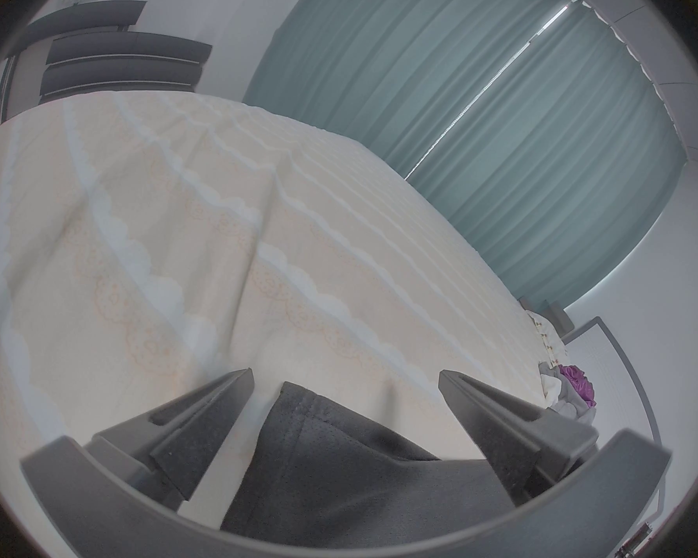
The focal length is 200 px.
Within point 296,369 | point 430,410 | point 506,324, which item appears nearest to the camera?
point 296,369

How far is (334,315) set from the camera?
0.136 meters

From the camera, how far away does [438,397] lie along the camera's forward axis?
14.5cm

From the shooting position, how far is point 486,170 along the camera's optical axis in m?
1.065

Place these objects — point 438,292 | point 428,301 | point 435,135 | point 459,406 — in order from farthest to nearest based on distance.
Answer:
point 435,135, point 438,292, point 428,301, point 459,406

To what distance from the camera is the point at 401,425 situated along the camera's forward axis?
0.110 metres

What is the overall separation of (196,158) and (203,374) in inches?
7.51

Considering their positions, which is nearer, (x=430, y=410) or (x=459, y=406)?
(x=459, y=406)

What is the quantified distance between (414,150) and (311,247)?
1.370 m

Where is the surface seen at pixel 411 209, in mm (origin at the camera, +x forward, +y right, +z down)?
(541, 176, -195)

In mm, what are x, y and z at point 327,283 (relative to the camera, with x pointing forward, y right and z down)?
(152, -16, 4)

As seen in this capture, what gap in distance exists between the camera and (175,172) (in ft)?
0.394

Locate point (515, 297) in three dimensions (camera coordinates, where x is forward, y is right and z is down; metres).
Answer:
(1.394, 1.385, 0.153)

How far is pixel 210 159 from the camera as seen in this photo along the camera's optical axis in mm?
157

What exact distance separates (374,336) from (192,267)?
126 millimetres

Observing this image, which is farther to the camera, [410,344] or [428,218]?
[428,218]

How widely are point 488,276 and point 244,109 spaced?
95.4cm

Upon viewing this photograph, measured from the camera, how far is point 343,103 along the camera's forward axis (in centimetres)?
115.7

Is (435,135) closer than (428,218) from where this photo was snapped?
No

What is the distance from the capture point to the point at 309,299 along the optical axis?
0.131 metres

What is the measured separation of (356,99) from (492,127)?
36.22 inches

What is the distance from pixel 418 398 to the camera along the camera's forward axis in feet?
0.437

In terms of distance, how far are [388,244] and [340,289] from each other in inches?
5.47
